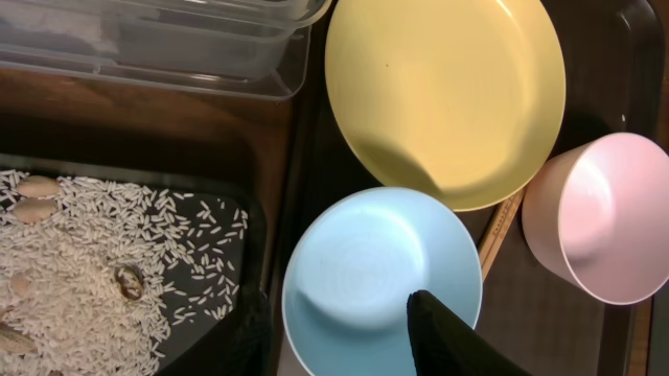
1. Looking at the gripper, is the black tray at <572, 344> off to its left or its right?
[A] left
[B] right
[B] right
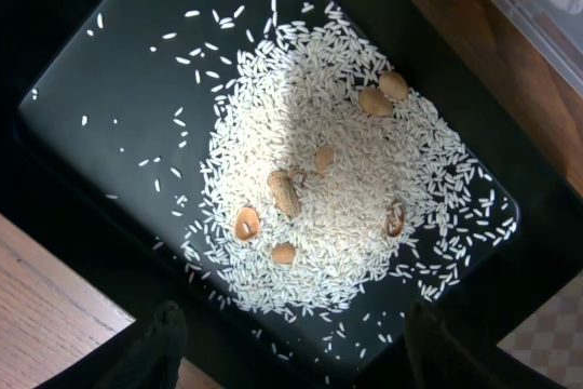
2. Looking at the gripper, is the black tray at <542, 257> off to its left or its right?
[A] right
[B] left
[A] right
